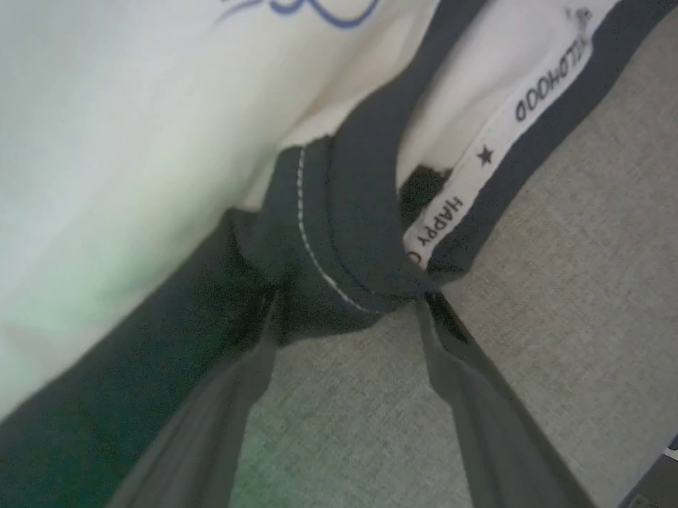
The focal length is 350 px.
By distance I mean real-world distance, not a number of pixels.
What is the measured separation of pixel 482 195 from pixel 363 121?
1.54 inches

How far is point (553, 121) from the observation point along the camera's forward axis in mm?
93

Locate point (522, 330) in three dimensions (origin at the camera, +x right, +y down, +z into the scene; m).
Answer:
(0.055, 0.023, 0.102)

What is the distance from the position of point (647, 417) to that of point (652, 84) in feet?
0.351

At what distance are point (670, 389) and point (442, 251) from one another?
91mm

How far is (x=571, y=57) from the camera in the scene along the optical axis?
88 mm

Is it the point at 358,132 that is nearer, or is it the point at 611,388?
the point at 358,132

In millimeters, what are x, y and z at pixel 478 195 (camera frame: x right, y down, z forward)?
(38, -16, 93)

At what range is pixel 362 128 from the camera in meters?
0.080

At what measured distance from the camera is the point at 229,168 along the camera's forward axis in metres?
0.087

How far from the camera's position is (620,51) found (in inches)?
3.71

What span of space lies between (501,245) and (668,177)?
58 millimetres

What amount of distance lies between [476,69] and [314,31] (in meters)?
0.041

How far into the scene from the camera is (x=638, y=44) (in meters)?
0.096

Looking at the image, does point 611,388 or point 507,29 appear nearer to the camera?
point 507,29

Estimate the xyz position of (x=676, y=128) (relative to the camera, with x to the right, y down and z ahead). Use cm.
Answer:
(10.6, -4.0, 9.8)

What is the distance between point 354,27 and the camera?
79 millimetres

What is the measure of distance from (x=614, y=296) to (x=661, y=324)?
0.064 ft

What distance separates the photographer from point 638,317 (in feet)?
0.341

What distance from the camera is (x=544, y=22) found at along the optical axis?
0.277 ft
